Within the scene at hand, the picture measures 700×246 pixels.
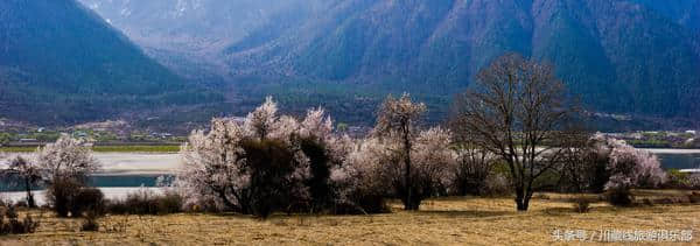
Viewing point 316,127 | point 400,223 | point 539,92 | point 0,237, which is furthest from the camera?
point 316,127

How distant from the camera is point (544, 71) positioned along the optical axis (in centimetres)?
4153

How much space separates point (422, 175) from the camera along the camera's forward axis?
147 feet

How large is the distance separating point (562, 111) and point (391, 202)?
16.7m

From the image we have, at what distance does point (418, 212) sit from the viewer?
40062mm

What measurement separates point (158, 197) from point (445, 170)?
2011 centimetres

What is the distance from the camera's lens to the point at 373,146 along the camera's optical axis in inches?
1780

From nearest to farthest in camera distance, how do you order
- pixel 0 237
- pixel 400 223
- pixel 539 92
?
pixel 0 237
pixel 400 223
pixel 539 92

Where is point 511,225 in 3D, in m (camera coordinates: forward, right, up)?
(30.08, 7.02, -4.46)

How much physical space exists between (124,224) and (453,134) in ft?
72.7

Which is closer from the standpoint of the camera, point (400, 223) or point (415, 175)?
point (400, 223)

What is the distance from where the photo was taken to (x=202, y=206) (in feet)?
148

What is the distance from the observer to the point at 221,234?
26250 millimetres

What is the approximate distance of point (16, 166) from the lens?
61.7 metres

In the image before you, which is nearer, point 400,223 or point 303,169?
point 400,223

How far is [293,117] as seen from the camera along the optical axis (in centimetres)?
5006

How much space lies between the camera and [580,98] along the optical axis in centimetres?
4259

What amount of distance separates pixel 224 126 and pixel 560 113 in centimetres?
2032

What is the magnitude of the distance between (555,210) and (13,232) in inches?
1149

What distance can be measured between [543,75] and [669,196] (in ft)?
94.2

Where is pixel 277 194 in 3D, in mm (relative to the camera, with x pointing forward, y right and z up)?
(43406, -4572, -4463)

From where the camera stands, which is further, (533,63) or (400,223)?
(533,63)

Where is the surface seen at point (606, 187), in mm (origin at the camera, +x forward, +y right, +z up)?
(72750, 26914, -6744)
